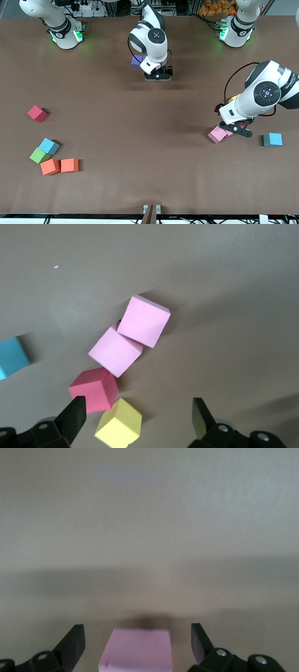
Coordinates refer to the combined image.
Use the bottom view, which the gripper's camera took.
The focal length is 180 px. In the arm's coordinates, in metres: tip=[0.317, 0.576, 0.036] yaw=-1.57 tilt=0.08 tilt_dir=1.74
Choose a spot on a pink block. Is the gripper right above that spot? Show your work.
Pink block: pixel (137, 648)
Going straight down, the gripper lands at: (143, 608)
Error right in the picture ≈ -0.002 m
Error up in the picture ≈ -0.022 m
Picture right, in the arm's axes = (cos(yaw), sin(yaw)) = (cos(-1.57), sin(-1.57)) = (0.001, -1.000)
Picture up, in the arm's axes = (-sin(yaw), cos(yaw)) = (1.000, 0.001)
Move = error right × picture right + error up × picture up = -0.002 × (0.001, -1.000) + (-0.022) × (1.000, 0.001) = (-0.022, 0.002) m
Goal = tip + move = (0.317, 0.576) + (-0.022, 0.002) = (0.295, 0.578) m
Distance to move = √((-0.022)² + 0.002²) = 0.022 m
Lined up (within 0.02 m)? 0.022 ≥ 0.02, so no
